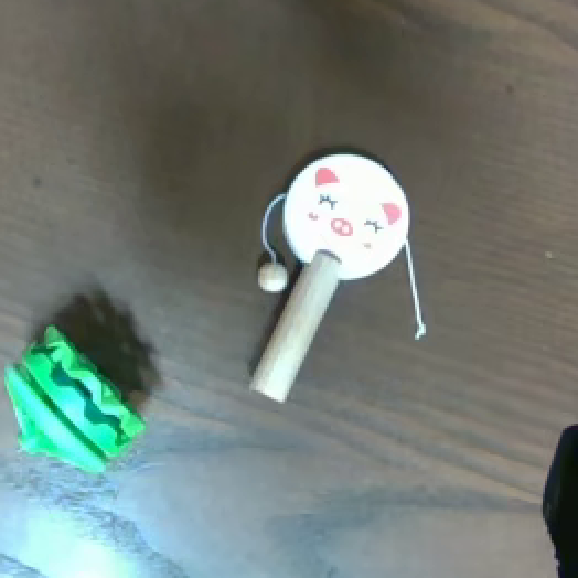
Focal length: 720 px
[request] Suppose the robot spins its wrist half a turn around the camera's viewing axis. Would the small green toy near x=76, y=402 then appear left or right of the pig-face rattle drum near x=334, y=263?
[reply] right
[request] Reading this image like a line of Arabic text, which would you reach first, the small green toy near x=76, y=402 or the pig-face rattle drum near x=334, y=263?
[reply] the pig-face rattle drum
